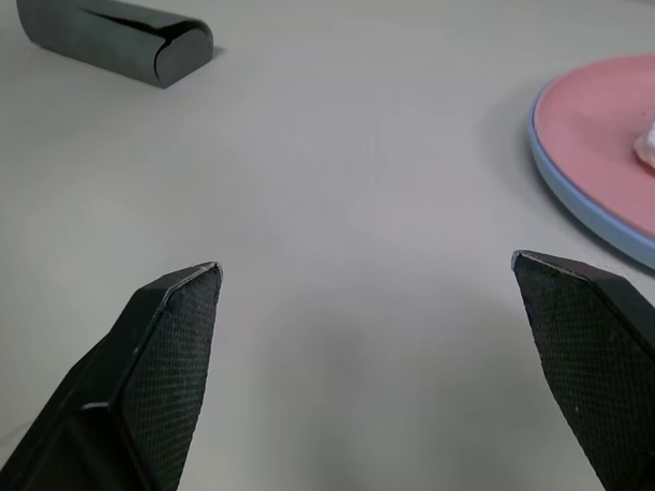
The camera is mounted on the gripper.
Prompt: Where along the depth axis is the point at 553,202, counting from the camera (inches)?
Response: Somewhere near 8.8 in.

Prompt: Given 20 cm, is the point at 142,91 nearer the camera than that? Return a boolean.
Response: false

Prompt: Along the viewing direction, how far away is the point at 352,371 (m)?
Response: About 0.156 m from the camera.

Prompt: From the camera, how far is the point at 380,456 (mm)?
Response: It's roughly 131 mm from the lens.

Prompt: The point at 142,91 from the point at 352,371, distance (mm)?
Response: Best guess: 269 mm.

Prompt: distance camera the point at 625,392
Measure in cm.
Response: Approximately 6.3 cm.

